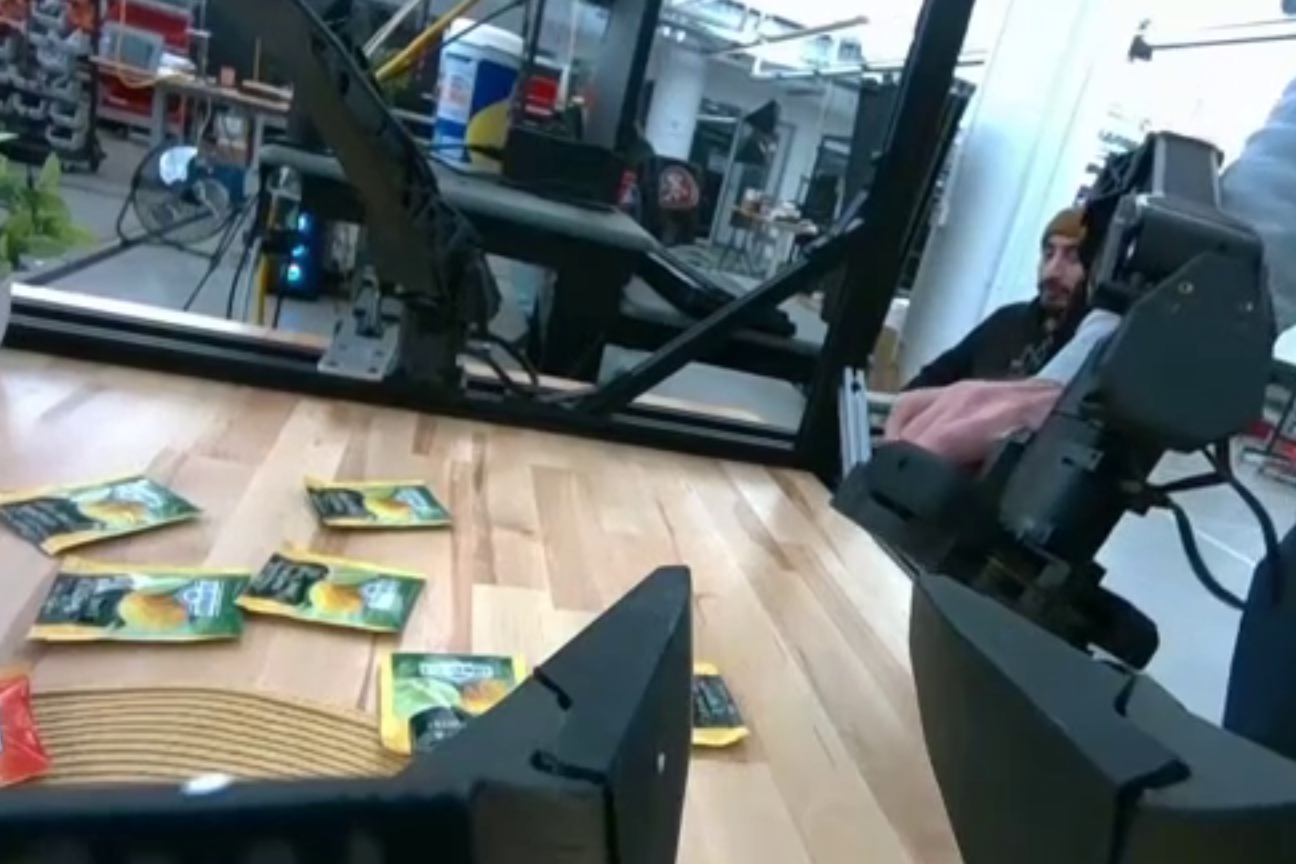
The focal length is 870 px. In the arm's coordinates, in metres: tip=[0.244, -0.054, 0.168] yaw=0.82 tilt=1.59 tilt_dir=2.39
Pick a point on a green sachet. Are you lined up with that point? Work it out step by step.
Green sachet: at (116, 601)
Going straight down, the gripper lands: below the picture
Offset right in the picture: about -0.247 m
Offset up in the picture: about 0.248 m
Picture right, in the arm's axes = (cos(yaw), sin(yaw)) = (cos(0.82), sin(0.82)) = (0.682, 0.731)
Picture up, in the arm's axes = (-sin(yaw), cos(yaw)) = (-0.731, 0.682)
Move = offset right * picture right + offset up * picture up = -0.247 * (0.682, 0.731) + 0.248 * (-0.731, 0.682) = (-0.350, -0.011) m
New position = tip + move = (0.244, -0.054) + (-0.350, -0.011) = (-0.106, -0.065) m
Distance to move = sqrt((-0.350)^2 + (-0.011)^2) = 0.350 m
Lined up (within 0.02 m)? 0.350 >= 0.02, so no
